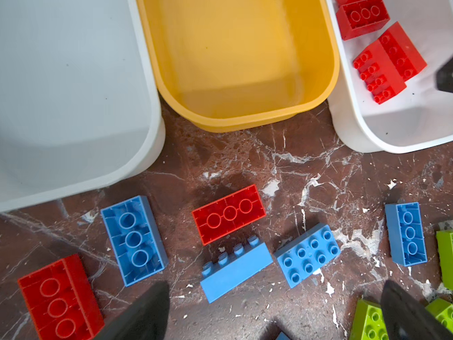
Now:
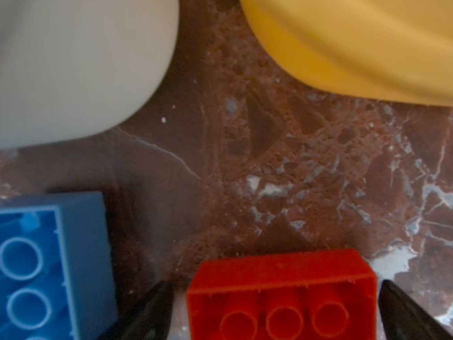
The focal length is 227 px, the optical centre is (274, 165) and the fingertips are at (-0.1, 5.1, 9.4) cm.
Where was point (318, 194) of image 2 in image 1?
[233, 170]
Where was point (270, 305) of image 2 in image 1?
[223, 208]
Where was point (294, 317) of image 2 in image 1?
[233, 209]
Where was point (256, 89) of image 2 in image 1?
[197, 140]
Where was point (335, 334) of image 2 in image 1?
[249, 211]
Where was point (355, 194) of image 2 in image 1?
[247, 166]
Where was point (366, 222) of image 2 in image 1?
[255, 175]
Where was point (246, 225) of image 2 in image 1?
[208, 192]
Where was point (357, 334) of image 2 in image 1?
[257, 208]
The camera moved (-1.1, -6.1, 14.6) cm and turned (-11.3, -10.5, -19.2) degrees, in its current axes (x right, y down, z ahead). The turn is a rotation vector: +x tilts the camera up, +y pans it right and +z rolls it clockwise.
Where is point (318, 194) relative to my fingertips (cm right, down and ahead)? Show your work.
Match in image 1: (233, 170)
Lens distortion: small
With the camera's turn undone = (233, 170) rotated by (11.3, 10.5, 19.2) degrees = (282, 119)
Shift in y = 119 - 194 = -75 px
Pixels from centre = 119 - 165 = -46 px
Depth = (focal length * move down - pixels from centre * move ahead) / shift = (227 * (-6.1) - (-46) * 14.6) / (-75) = (-1384.7 - (-671.6)) / (-75) = -713.1 / (-75) = 9.5 cm
Right of the camera = (x - centre x) * depth / focal length = (318 - 274) * 9.5 / 227 = 1.8 cm
Down from the camera = (y - centre y) * depth / focal length = (194 - 165) * 9.5 / 227 = 1.2 cm
Offset = (right, down, depth) - fingertips = (1.8, 1.2, 9.5) - (-0.1, 5.1, 9.4) = (1.9, -3.9, 0.1) cm
Between the fingers? no
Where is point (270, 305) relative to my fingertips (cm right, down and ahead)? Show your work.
Match in image 1: (223, 208)
Lens distortion: small
With the camera's turn undone = (223, 208) rotated by (11.3, 10.5, 19.2) degrees = (262, 151)
Shift in y = 151 - 305 = -154 px
Pixels from centre = 151 - 165 = -14 px
Depth = (focal length * move down - pixels from centre * move ahead) / shift = (227 * (-6.1) - (-14) * 14.6) / (-154) = (-1384.7 - (-204.4)) / (-154) = -1180.3 / (-154) = 7.7 cm
Right of the camera ~ -0.1 cm
Down from the camera ~ 4.4 cm
Offset = (right, down, depth) - fingertips = (-0.1, 4.4, 7.7) - (-0.1, 5.1, 9.4) = (0.0, -0.7, -1.7) cm
Between the fingers? maybe
